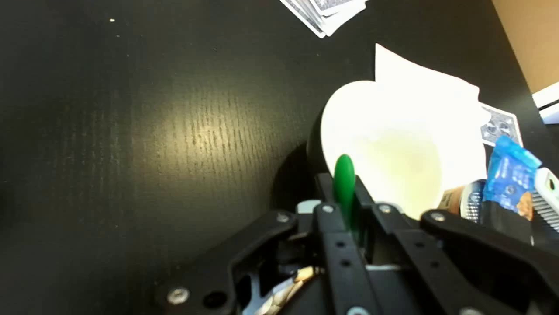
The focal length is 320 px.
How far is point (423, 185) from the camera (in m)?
0.249
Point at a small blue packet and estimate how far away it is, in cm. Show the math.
Location: (515, 164)
Opposite edges: (488, 166), (534, 182)
Span in pixels = sqrt((534 - 488)**2 + (182 - 166)**2) = 49 px
Actual span ~ 4.4 cm
Depth = focal length * actual span / span in pixels = 320 * 4.4 / 49 = 28.7 cm
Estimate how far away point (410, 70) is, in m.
0.394
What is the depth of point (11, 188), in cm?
19.2
